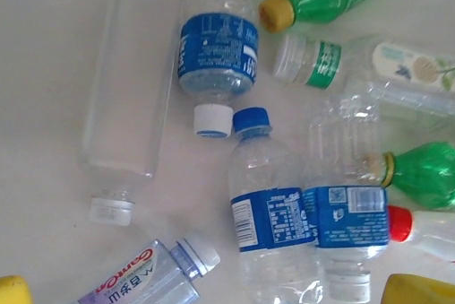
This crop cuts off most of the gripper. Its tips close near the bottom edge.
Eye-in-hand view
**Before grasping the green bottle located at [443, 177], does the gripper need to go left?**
nope

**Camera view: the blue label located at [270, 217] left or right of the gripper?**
right

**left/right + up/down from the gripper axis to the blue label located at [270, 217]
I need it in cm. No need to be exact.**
right by 5 cm, down by 7 cm

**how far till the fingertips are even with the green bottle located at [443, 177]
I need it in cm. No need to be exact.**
approximately 19 cm

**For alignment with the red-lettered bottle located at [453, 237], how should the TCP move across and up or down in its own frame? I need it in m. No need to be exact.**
right by 0.21 m, down by 0.11 m

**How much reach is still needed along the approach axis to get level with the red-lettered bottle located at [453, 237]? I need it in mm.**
approximately 170 mm

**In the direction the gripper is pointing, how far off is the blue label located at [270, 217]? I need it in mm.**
approximately 141 mm

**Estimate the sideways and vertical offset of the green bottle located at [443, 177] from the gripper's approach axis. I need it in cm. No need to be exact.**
right by 20 cm, down by 6 cm

